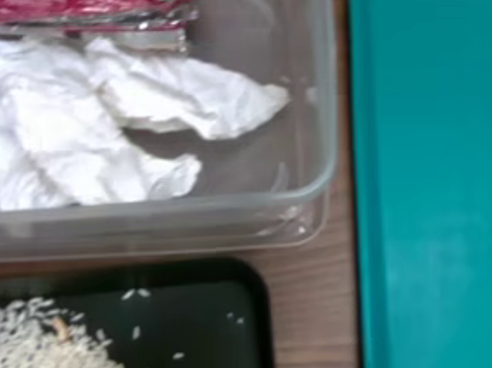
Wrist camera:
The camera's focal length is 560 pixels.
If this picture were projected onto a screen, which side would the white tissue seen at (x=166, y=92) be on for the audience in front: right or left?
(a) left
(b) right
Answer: (a)
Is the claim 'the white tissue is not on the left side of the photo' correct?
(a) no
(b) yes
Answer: (a)
